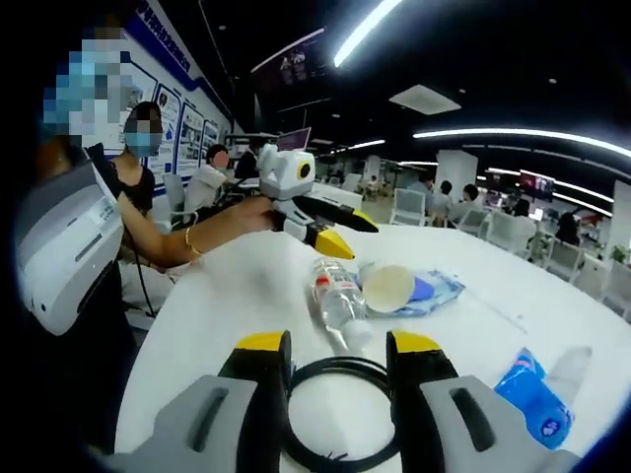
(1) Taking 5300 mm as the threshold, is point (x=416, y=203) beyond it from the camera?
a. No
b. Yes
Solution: a
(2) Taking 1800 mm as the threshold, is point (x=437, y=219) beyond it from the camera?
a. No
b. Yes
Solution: b
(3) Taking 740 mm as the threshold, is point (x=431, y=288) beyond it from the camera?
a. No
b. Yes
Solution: a
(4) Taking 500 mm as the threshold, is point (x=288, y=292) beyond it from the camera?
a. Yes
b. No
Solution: b
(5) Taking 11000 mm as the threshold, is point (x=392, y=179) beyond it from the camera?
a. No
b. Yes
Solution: a
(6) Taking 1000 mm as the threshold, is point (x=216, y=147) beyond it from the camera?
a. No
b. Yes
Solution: b
